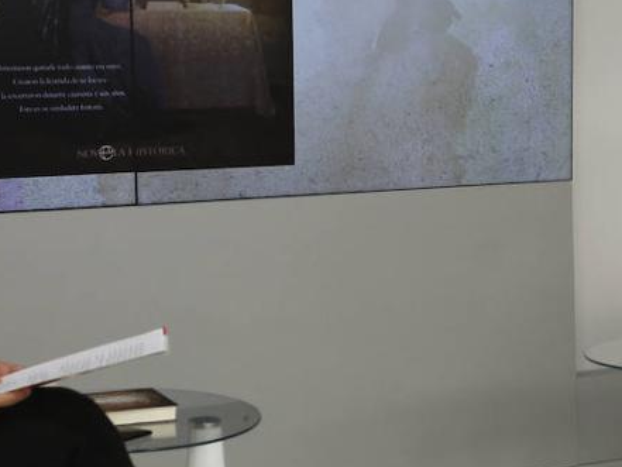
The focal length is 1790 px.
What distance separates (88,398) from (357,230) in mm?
2230

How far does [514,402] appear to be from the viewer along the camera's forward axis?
539 centimetres

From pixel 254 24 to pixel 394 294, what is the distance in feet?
2.89

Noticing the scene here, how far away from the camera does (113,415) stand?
3543mm

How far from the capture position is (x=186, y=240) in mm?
4983

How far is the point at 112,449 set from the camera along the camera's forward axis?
292 cm

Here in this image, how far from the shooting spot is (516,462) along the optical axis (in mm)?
5404

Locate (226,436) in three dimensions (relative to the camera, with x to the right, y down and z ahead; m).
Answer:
(-0.16, 0.39, 3.42)

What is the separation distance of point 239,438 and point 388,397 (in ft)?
1.53

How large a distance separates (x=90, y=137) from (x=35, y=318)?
50cm

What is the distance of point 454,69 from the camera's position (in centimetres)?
519

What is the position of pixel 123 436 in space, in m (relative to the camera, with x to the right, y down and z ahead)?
(-0.34, 0.37, 3.34)

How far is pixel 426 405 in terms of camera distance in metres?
5.29

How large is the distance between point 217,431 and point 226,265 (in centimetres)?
159

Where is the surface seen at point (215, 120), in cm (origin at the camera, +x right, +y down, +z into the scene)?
(-26, -31, 499)

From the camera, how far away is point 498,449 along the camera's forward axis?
5377mm

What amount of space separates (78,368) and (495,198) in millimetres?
2748

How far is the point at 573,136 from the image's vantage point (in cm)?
538
